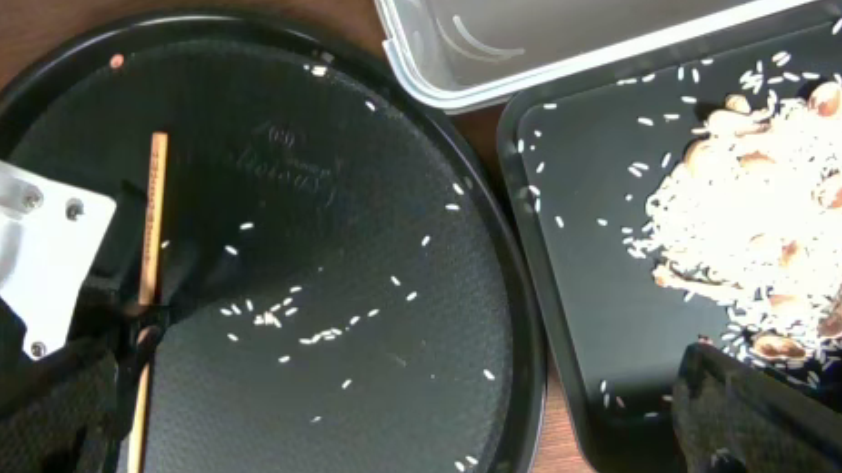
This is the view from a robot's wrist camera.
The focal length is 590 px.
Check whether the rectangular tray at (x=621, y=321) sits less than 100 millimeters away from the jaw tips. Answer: no
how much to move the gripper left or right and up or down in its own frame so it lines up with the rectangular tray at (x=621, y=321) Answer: 112 millimeters to the right, 124 millimeters down
